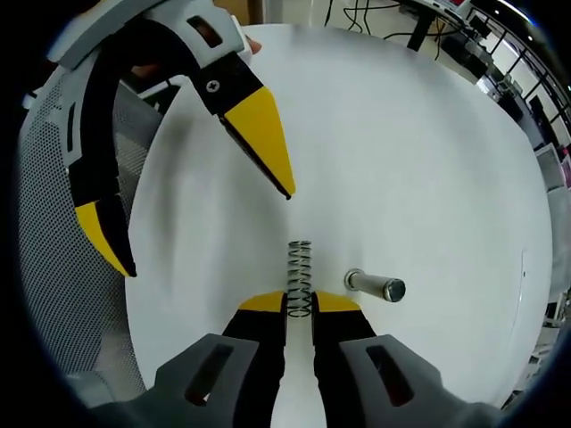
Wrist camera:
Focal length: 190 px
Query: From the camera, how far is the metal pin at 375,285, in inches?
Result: It's roughly 3.1in from the lens.
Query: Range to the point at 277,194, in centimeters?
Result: It's 13.9cm away.
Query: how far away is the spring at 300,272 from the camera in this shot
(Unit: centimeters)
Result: Around 12.2cm.
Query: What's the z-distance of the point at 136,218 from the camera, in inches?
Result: The depth is 5.1in.
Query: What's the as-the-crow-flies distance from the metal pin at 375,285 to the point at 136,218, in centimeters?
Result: About 19.2cm.
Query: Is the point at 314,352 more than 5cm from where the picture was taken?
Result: Yes.
